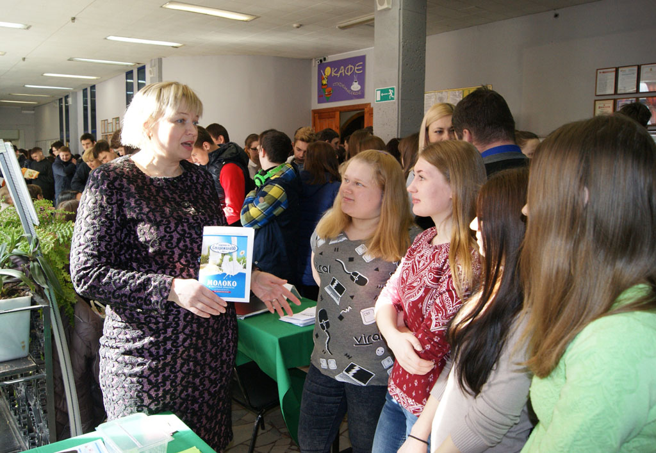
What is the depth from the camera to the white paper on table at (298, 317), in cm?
234.4
